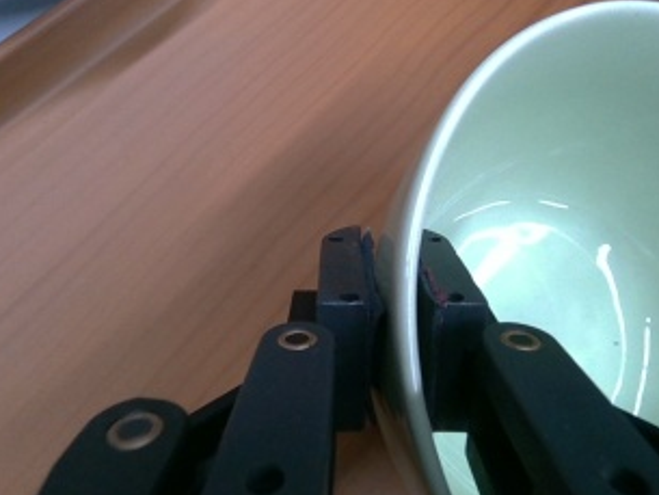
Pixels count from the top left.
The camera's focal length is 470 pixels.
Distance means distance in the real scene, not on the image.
Input: how far between the point at (165,29) and the point at (275,39)
Output: Estimated: 0.030 meters.
Input: Looking at this photo, is the point at (346,27) or the point at (355,485) farther from where the picture was taken?
Output: I think the point at (346,27).
Input: For the point at (333,169) and the point at (439,18), which is farther from the camera?
Output: I'd go with the point at (439,18).
Input: From where the camera is, is the point at (165,29) the more distant one compared to the point at (467,5)? Write 1 for yes and 0 for no.
Output: 0
Input: How far does the camera sit from the point at (275,39)?
Output: I'd say 0.137 meters.
